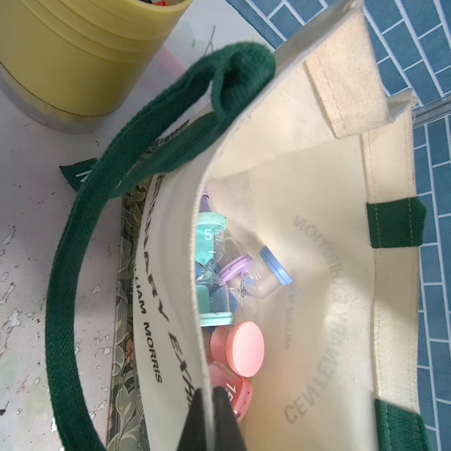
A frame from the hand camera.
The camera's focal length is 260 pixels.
For the canvas bag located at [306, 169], what's the left/right correction for the gripper in cm? Format: JSON Use signs: + is right.
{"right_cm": 8.1}

Shift needed to aim at the green handle strap, excluding any forward motion in cm? Format: JSON Use signs: + is right and up.
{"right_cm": 0.9, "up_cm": 9.6}

How far does the TCP still need to travel forward to reach the level of the green handle strap in cm? Format: JSON
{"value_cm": 3.6}

Forward gap along the gripper's pointing direction between gripper tips and the canvas bag in cm? Format: JSON
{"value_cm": 16.3}

